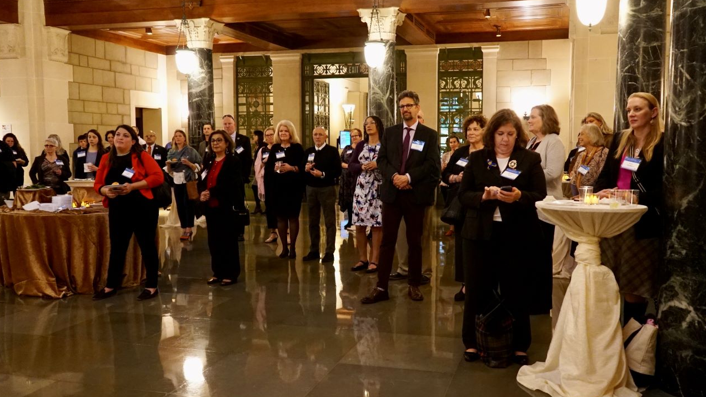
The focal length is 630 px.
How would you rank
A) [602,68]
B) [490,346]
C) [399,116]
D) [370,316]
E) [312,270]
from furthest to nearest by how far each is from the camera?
[399,116], [602,68], [312,270], [370,316], [490,346]

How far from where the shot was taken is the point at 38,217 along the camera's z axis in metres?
5.71

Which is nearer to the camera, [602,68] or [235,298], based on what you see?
[235,298]

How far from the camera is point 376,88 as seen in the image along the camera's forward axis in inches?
383

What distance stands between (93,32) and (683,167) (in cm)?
1225

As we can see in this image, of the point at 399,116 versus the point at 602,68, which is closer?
the point at 602,68

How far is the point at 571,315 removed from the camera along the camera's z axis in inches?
128

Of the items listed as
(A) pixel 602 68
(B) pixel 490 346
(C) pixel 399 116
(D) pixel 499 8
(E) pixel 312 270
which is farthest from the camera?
(C) pixel 399 116

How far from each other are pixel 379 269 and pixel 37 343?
2558mm

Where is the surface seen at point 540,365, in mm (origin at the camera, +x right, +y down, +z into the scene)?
(1061, 943, 3548)

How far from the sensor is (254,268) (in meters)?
6.89

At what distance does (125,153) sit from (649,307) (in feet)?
15.3

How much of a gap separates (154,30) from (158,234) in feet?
27.7

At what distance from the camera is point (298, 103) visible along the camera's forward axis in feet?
47.4

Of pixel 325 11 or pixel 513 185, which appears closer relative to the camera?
pixel 513 185

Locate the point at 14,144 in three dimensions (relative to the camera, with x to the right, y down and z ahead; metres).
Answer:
(-4.83, -0.76, 9.27)

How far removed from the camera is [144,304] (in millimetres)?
5379

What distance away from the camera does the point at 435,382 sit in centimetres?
351

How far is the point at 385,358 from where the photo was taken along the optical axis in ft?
12.8

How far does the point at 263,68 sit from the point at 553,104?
6.67 metres

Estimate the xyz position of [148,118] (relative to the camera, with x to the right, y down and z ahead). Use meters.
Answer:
(-5.04, -1.98, 15.89)

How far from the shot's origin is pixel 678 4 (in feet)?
10.6

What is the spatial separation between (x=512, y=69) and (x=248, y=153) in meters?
6.70
